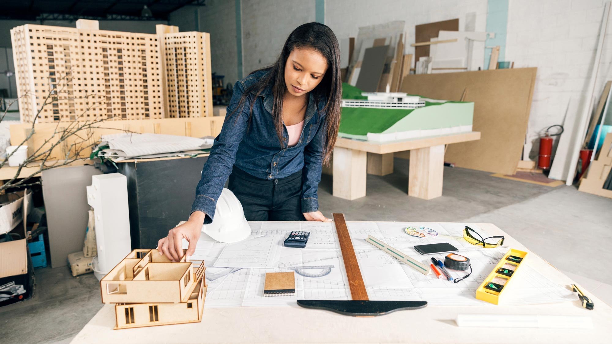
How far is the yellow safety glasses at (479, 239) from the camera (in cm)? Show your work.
Endpoints: (462, 233), (503, 244)
Actual size ≈ 13.2 cm
Size in the image = √((503 − 462)² + (244 − 233)²) = 42 px
Focal length ≈ 390 px
Distance = focal length × actual size ÷ size in the image = 390 × 13.2 ÷ 42 = 122.6 cm
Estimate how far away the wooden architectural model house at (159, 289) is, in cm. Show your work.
Endpoints: (100, 287), (206, 287)
Actual size ≈ 21.5 cm
Size in the image = 206 − 100 = 106 px
Distance = focal length × actual size ÷ size in the image = 390 × 21.5 ÷ 106 = 79.1 cm
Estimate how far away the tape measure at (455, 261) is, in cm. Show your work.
Endpoints: (444, 259), (470, 264)
Actual size ≈ 6.9 cm
Size in the image = √((470 − 444)² + (264 − 259)²) = 26 px
Distance = focal length × actual size ÷ size in the image = 390 × 6.9 ÷ 26 = 103.5 cm
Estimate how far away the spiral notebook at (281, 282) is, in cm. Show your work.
Endpoints: (264, 284), (295, 284)
Actual size ≈ 7.5 cm
Size in the image = 295 − 264 = 31 px
Distance = focal length × actual size ÷ size in the image = 390 × 7.5 ÷ 31 = 94.4 cm
